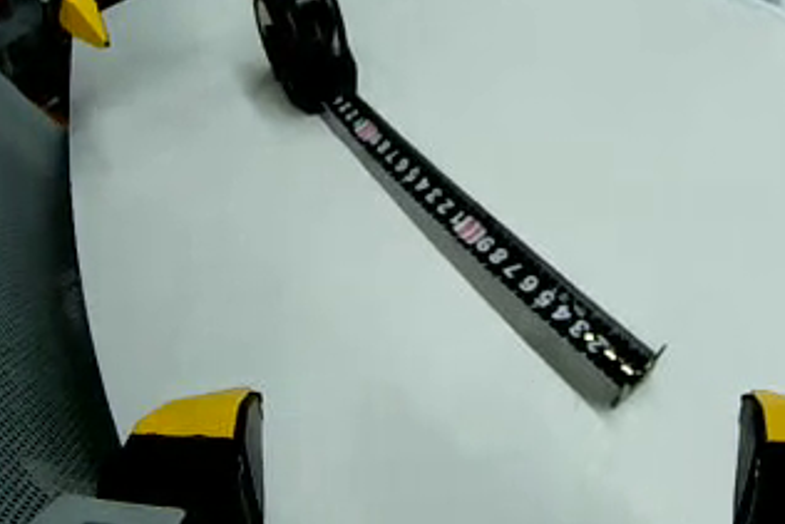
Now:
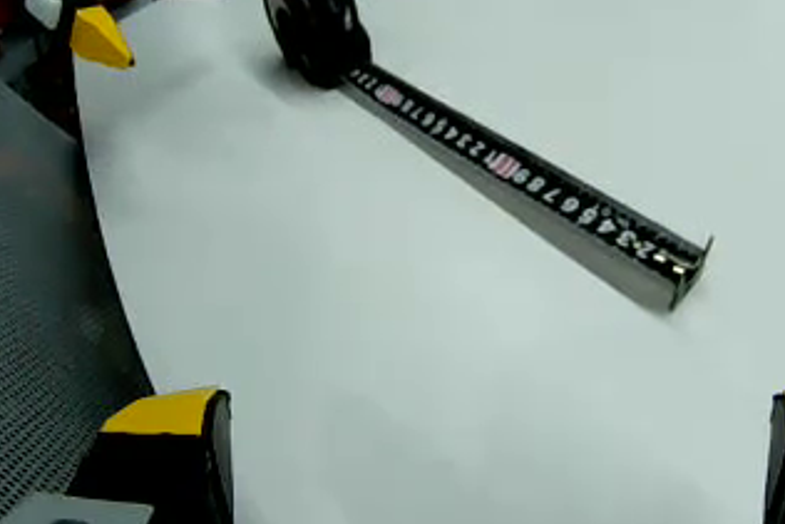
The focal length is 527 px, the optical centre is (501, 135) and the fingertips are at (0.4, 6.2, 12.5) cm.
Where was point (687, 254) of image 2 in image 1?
[638, 355]
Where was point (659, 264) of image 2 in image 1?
[608, 361]
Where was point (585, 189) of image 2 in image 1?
[546, 270]
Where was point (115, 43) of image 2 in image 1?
[95, 27]
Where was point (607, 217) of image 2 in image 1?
[564, 302]
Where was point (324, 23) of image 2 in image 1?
[309, 48]
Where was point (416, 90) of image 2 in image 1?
[394, 131]
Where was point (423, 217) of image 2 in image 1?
[382, 272]
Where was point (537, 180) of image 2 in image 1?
[500, 251]
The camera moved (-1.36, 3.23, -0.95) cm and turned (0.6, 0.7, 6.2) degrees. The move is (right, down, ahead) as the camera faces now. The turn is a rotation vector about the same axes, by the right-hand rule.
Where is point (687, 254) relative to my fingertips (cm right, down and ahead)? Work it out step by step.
In image 1: (638, 355)
Lens distortion: too large to triangulate
Depth ≈ 18.9 cm
Right of the camera ≈ 7.1 cm
Down from the camera ≈ 4.6 cm
Offset = (right, down, depth) - fingertips = (7.1, 4.6, 18.9) - (0.4, 6.2, 12.5) = (6.7, -1.6, 6.4) cm
Between the fingers? no
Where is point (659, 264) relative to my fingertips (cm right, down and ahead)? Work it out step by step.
In image 1: (608, 361)
Lens distortion: too large to triangulate
Depth ≈ 18.9 cm
Right of the camera ≈ 6.0 cm
Down from the camera ≈ 4.9 cm
Offset = (right, down, depth) - fingertips = (6.0, 4.9, 18.9) - (0.4, 6.2, 12.5) = (5.6, -1.3, 6.4) cm
Between the fingers? no
